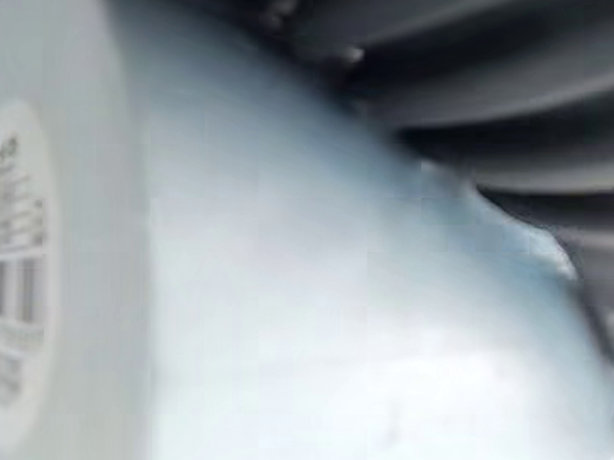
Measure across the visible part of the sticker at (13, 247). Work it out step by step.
True span ≈ 4.7 cm
Edge pixels: (13, 102), (13, 447)
Apparent span = 447 − 102 = 345 px
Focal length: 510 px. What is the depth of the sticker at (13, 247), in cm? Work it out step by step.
Distance from the camera = focal length × true span ÷ apparent span = 510 × 4.7 ÷ 345 = 6.9 cm
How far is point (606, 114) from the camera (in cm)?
5.8
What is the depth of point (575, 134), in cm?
6.0
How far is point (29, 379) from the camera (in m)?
0.06
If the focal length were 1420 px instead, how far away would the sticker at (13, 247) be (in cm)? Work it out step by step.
Distance from the camera = focal length × true span ÷ apparent span = 1420 × 4.7 ÷ 345 = 19.3 cm
